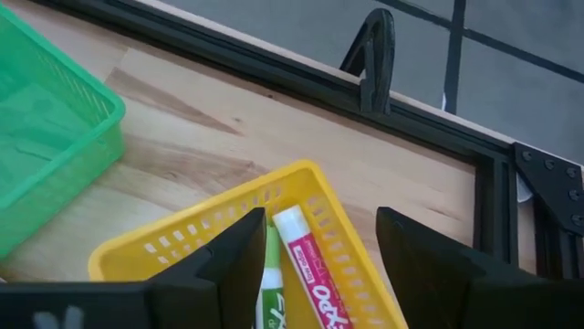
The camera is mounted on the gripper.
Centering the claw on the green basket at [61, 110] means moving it seventeen centimetres to the left and two centimetres up.
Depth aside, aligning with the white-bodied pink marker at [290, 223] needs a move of one centimetre to the left and four centimetres down.
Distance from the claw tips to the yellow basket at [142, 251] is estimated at nine centimetres.
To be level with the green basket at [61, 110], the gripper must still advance ten centimetres.
